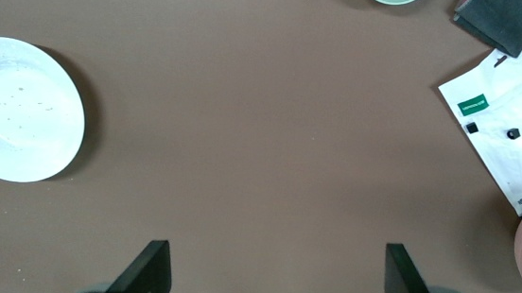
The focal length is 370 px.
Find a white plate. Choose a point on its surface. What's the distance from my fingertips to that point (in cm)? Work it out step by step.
Where the fingertips would meet: pixel (280, 251), depth ≈ 16.4 cm
White plate: pixel (41, 103), depth ≈ 57.9 cm
Forward = object depth − fingertip depth = 57.9 − 16.4 = 41.5 cm
Right of the fingertips ≈ -41.1 cm
Down from the fingertips ≈ -8.4 cm
Distance = √(forward² + right² + down²) = √(41.5² + (-41.1)² + (-8.4)²) = 59.0 cm
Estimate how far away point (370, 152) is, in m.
0.591
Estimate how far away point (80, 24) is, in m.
0.557
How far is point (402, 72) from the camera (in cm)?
56.4
